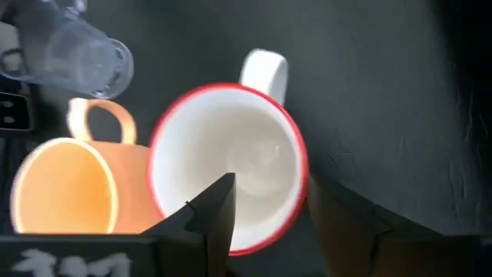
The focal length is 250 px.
Prompt: Project the centers of the white mug and the handle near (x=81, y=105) onto the image's horizontal axis. Which end of the resulting interval, right or left, comes from the white mug?
Response: right

Prompt: To stop the white mug from being pushed sideways into the handle, which side of the white mug should a stopper go on, right or left, as the camera sees it?
Response: left

